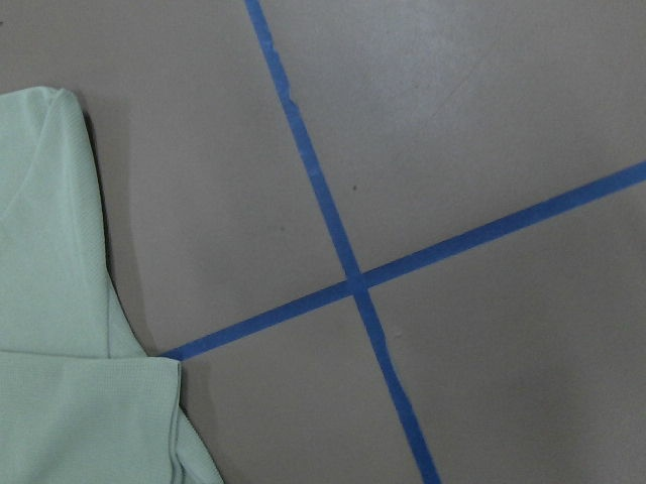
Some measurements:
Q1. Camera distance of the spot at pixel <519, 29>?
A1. 279 mm

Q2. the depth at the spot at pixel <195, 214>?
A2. 329 mm

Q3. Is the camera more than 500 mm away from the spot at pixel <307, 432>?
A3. no

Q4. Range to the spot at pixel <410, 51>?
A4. 296 mm

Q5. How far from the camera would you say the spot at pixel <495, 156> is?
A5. 275 mm

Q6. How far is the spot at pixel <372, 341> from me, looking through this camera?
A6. 283 mm

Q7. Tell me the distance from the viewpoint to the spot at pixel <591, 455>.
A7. 244 mm

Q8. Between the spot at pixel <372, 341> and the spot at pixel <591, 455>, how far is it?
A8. 129 mm

